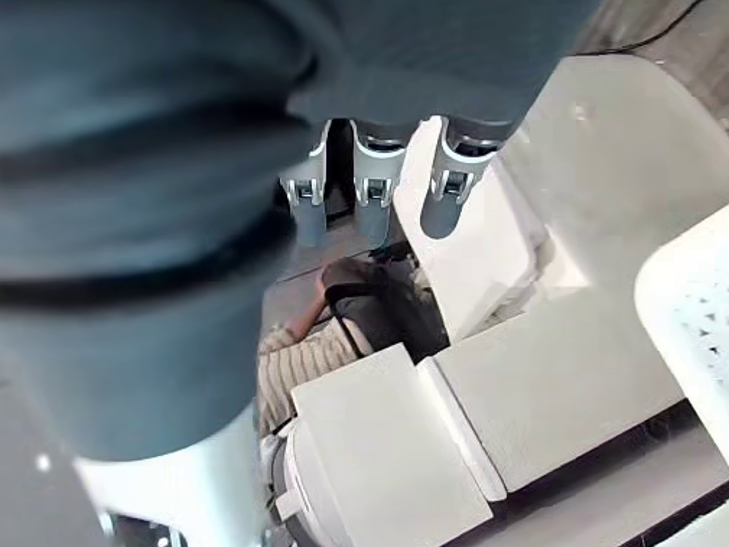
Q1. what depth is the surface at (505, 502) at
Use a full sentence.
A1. The surface at (505, 502) has a depth from the camera of 16.7 inches.

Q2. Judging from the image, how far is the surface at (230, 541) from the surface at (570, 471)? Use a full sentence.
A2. In the real scene, the surface at (230, 541) and the surface at (570, 471) are separated by 17.9 inches, point to point.

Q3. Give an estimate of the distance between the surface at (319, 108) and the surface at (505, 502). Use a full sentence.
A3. The direct distance between the surface at (319, 108) and the surface at (505, 502) works out to 18.2 inches.

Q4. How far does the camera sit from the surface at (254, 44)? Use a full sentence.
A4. The distance from the camera to the surface at (254, 44) is 1.9 inches.

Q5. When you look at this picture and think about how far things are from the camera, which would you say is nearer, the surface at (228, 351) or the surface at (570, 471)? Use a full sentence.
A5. From the camera's viewpoint, the closer of the surface at (228, 351) and the surface at (570, 471) is the surface at (228, 351).

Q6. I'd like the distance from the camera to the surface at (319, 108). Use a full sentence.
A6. Along the camera's viewing axis, the surface at (319, 108) is 2.6 inches out.

